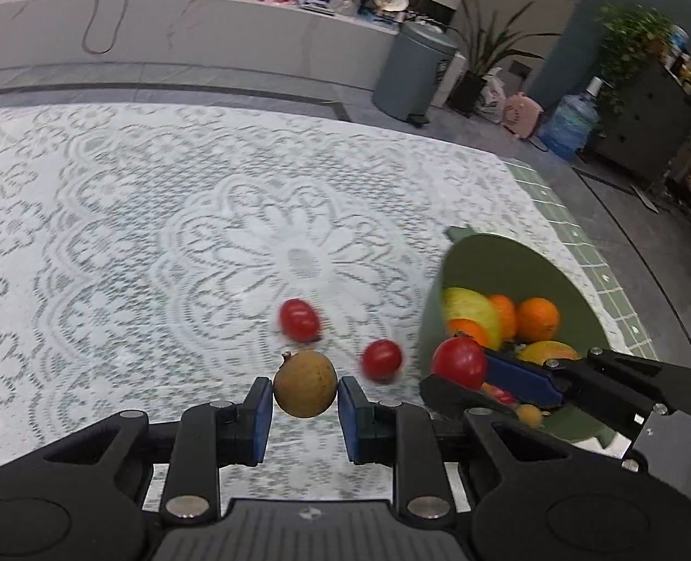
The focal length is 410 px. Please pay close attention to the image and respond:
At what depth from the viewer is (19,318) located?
233 millimetres

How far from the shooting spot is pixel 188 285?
309 millimetres

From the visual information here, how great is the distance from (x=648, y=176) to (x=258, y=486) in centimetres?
385.6

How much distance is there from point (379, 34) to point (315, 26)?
0.284m

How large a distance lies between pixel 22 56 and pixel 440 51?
167.1cm

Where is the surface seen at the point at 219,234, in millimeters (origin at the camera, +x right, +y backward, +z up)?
(-113, -355, 42)

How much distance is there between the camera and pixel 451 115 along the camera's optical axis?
1.946 m

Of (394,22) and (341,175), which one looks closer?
(341,175)

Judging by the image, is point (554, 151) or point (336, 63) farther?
point (554, 151)

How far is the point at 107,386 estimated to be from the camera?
23.5cm

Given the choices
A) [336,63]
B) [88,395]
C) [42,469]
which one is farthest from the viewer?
[336,63]

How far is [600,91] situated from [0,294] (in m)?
2.931

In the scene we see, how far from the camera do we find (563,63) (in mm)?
2105

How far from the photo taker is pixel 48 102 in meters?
1.020

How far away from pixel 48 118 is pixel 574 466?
565 mm

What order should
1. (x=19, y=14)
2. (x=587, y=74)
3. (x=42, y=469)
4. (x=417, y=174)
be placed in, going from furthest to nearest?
1. (x=587, y=74)
2. (x=19, y=14)
3. (x=417, y=174)
4. (x=42, y=469)

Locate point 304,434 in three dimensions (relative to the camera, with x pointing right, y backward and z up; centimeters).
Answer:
(-2.7, -26.8, -10.5)

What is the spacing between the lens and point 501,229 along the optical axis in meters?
0.535

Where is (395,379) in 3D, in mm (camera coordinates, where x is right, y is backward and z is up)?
(41, -322, -79)

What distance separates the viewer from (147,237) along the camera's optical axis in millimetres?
325

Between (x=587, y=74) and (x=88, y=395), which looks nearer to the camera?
(x=88, y=395)

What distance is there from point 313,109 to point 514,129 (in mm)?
1303

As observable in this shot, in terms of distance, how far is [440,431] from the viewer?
0.094 meters
